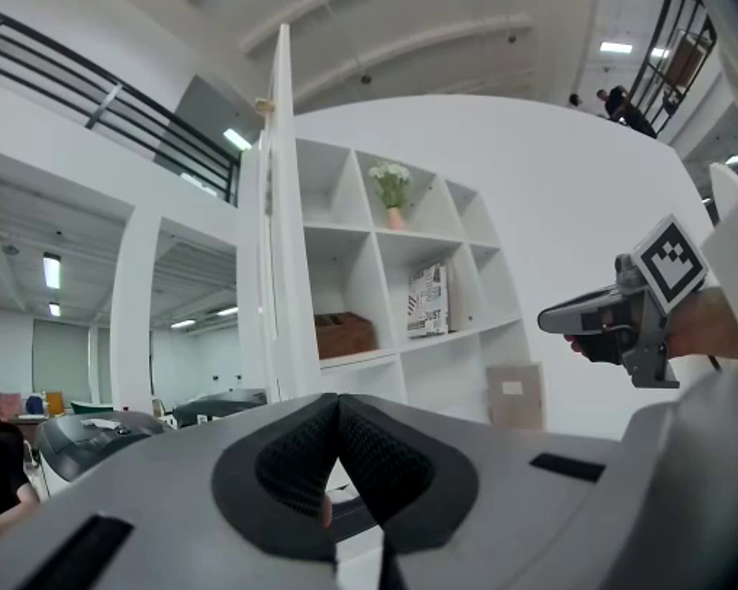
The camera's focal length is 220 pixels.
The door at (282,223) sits 0.14 m from the camera.
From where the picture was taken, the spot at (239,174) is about 2.10 m away.
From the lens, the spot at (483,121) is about 1.24 m away.
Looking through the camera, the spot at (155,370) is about 4.19 m away.
